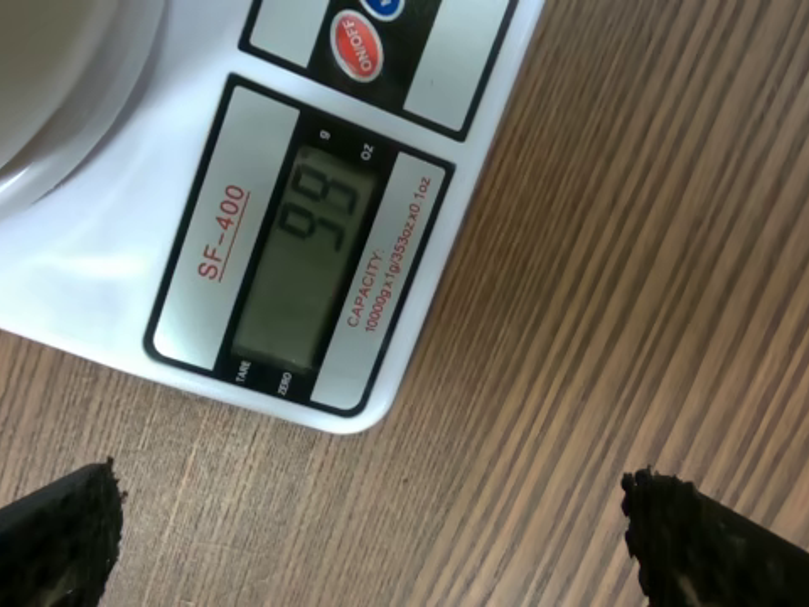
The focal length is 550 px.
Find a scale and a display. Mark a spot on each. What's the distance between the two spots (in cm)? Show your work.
Scale: at (223, 262), depth ≈ 12.7 cm
Display: at (297, 280), depth ≈ 13.1 cm
Gap in the image plane ≈ 1.7 cm
Depth gap = 13.1 - 12.7 = 0.4 cm
Distance = √(gap in the image plane² + depth gap²) = √(1.7² + 0.4²) = 1.7 cm
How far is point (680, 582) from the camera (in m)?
0.08
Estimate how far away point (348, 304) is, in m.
0.13
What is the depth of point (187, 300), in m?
0.13
